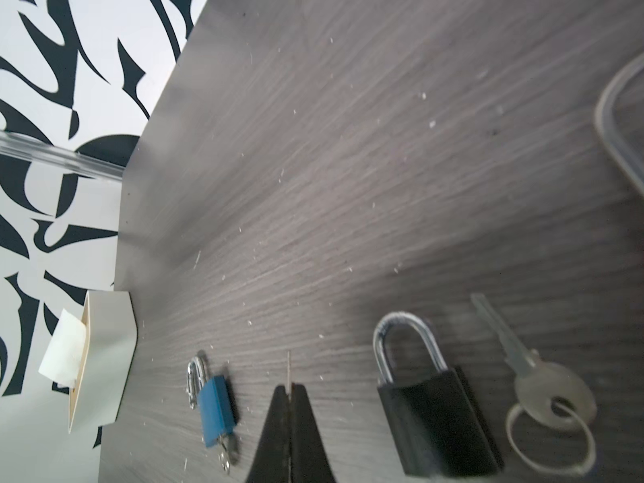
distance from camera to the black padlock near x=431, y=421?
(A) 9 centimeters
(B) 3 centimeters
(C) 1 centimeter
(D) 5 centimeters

A

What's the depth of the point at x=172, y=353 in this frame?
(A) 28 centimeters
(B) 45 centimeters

A

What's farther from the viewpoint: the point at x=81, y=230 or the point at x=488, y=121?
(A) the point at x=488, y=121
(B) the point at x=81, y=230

B

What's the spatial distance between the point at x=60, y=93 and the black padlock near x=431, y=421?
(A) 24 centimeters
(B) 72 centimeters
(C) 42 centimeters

B

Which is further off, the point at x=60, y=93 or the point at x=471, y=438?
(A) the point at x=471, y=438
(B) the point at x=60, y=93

B

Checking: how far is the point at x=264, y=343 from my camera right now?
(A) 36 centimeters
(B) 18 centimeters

B

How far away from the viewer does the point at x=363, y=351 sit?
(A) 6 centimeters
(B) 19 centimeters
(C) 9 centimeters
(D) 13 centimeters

D

